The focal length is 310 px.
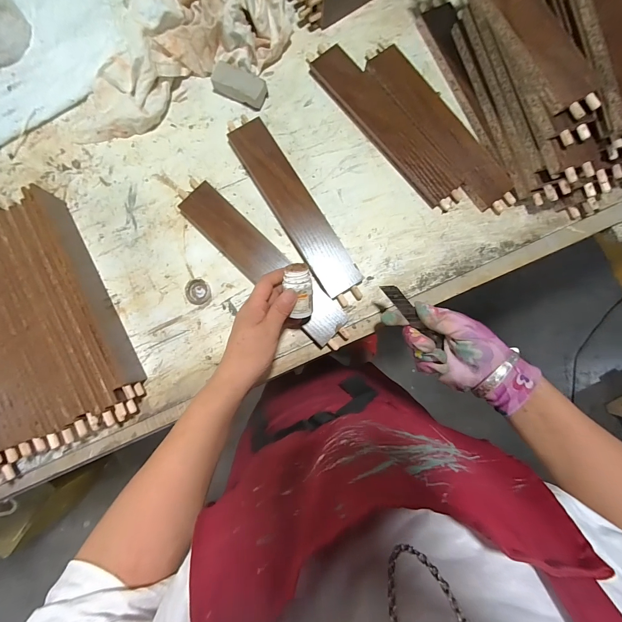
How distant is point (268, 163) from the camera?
0.405m

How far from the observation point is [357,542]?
0.584 feet

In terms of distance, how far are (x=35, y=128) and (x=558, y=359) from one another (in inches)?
68.40

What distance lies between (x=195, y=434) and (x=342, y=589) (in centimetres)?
18.0

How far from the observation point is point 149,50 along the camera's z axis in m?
0.389

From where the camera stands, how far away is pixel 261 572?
165mm

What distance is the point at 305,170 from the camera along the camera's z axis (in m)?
0.423

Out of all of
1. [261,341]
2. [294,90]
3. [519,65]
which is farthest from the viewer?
[294,90]

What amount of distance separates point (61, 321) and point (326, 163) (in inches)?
14.68

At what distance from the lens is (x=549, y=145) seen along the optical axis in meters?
0.358

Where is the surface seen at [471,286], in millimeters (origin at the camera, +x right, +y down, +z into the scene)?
(213, -32, 415)

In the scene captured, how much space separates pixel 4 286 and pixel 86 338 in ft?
0.361

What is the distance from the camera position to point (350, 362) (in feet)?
4.247

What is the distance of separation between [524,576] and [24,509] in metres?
1.416

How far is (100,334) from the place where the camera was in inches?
13.75

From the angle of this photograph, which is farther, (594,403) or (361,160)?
(594,403)

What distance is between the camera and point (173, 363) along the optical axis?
39.3 cm

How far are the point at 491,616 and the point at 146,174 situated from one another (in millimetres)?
520

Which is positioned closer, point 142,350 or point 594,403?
point 142,350

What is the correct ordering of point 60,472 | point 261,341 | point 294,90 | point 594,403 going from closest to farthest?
point 261,341 < point 60,472 < point 294,90 < point 594,403

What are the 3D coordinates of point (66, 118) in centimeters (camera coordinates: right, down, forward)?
(-33.0, -25.9, 42.1)

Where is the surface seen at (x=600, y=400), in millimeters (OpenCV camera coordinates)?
(1184, 366, 1277)
